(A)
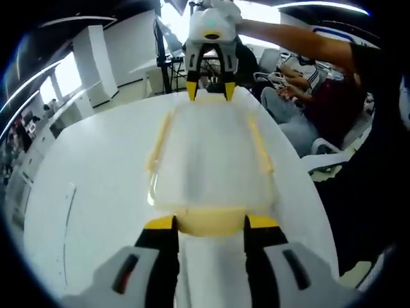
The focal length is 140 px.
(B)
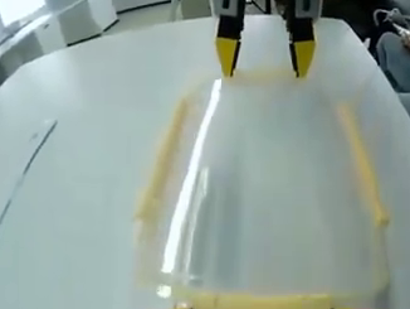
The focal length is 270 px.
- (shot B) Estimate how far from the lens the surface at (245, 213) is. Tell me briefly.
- About 20.1 centimeters from the camera.
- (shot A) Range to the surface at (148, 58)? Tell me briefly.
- The depth is 332.9 centimeters.
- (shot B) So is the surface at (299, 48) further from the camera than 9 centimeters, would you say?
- Yes.
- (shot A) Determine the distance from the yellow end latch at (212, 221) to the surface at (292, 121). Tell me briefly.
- About 83.6 centimeters, straight-line.
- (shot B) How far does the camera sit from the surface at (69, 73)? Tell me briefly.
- About 60.6 centimeters.
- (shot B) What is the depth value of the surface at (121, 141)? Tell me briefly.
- Looks like 34.7 centimeters.
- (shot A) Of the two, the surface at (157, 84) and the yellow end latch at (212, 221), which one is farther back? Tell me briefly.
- Farther: the surface at (157, 84)
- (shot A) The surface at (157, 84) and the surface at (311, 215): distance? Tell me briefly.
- The distance is about 292.5 centimeters.
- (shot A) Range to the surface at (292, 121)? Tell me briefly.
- Close to 70.2 centimeters.
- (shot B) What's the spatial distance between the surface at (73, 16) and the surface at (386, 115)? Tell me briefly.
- Approximately 445.1 centimeters.
